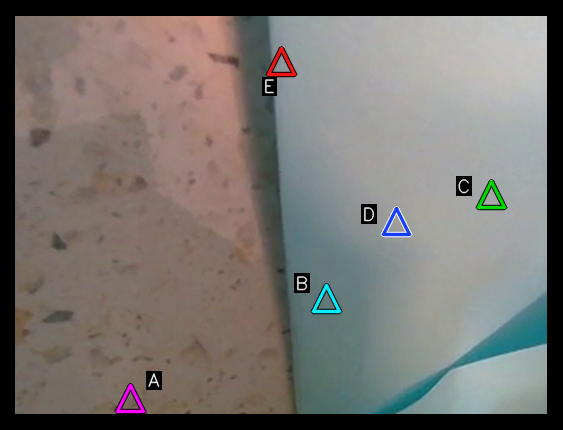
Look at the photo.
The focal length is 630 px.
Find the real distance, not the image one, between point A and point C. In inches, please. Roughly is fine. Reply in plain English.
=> ~2 inches
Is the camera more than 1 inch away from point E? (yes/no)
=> yes
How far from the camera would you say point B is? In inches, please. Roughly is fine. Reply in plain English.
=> Somewhere near 3 inches.
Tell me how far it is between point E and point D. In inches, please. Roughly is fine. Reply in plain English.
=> It's about 1 inch.
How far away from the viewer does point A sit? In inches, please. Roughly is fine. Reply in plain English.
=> Close to 3 inches.
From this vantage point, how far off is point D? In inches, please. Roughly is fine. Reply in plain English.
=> I'd say 3 inches.
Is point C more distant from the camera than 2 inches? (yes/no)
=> yes
